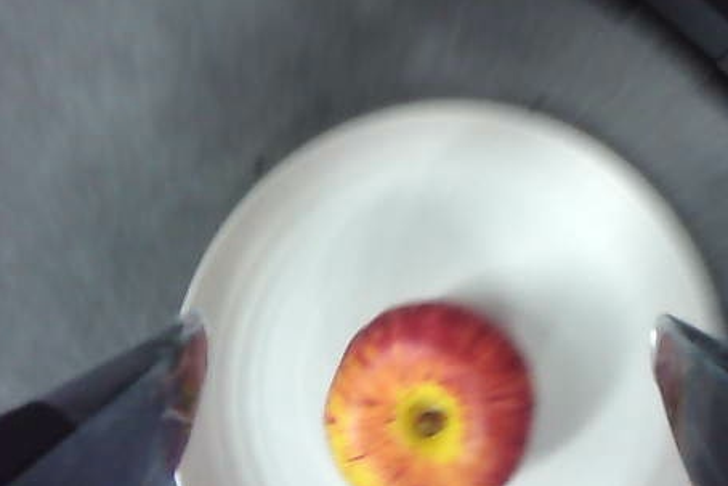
Is it false that the plate located at (491, 207) sits left of the photo's centre?
yes

Suppose the image is mirrored so that its left and right trade places. Is the plate located at (491, 207) then on the left or right side?
left

